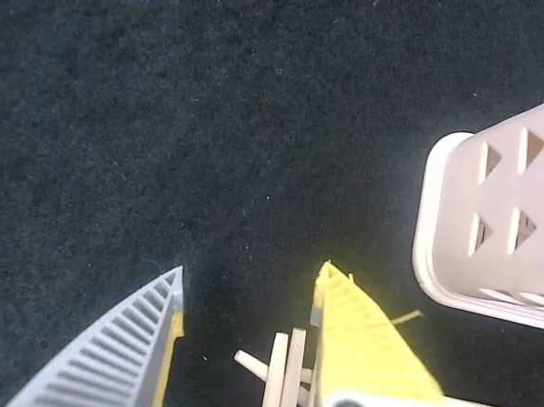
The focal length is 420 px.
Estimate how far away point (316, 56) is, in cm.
17.0
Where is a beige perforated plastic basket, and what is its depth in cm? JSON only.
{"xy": [478, 248], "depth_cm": 13.3}
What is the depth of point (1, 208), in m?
0.138
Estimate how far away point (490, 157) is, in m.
0.139
